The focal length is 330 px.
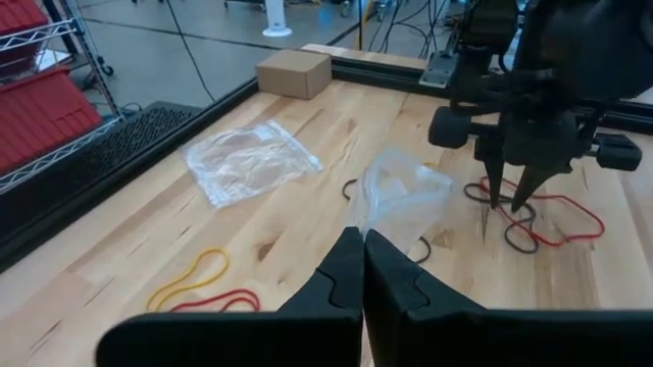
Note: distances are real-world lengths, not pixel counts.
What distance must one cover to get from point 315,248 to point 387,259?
273 mm

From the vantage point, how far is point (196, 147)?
0.491m

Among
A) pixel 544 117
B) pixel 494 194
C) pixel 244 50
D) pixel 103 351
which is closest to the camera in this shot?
pixel 103 351

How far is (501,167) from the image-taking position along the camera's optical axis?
34.2 cm

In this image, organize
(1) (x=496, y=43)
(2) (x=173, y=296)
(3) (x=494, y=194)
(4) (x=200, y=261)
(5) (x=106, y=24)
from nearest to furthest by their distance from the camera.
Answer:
(2) (x=173, y=296), (4) (x=200, y=261), (3) (x=494, y=194), (1) (x=496, y=43), (5) (x=106, y=24)

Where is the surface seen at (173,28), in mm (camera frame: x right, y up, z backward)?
(-1769, 1810, -3734)

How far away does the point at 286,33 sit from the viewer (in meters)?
3.527

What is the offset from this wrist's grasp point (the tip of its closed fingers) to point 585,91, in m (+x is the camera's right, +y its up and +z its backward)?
(0.169, 0.086, -0.119)

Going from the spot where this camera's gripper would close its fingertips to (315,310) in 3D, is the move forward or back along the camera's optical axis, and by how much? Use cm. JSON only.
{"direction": "back", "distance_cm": 5.4}

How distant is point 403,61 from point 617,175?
45.2 cm

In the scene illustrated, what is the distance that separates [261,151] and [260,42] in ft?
10.496

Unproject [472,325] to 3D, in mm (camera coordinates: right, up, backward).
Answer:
(17, -16, -38)

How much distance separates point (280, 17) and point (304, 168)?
11.354 feet

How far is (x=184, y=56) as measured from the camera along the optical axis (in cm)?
304.3

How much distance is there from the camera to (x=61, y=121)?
1096mm

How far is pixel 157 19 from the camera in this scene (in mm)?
3989

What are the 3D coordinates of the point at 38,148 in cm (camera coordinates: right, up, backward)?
(-92.5, 12.2, -103.9)

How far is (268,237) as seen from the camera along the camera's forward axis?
358 millimetres

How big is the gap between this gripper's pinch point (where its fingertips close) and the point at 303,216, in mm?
275

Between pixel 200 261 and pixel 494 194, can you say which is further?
pixel 494 194

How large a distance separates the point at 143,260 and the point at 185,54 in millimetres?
3269

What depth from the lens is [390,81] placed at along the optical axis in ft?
2.078

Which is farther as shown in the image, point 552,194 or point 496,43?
point 496,43

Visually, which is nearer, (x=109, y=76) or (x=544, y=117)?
(x=544, y=117)

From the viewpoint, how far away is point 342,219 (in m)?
0.377

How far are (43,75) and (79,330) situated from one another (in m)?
1.171

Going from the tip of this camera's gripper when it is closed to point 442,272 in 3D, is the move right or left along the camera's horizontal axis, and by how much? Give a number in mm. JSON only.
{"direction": "right", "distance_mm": 100}
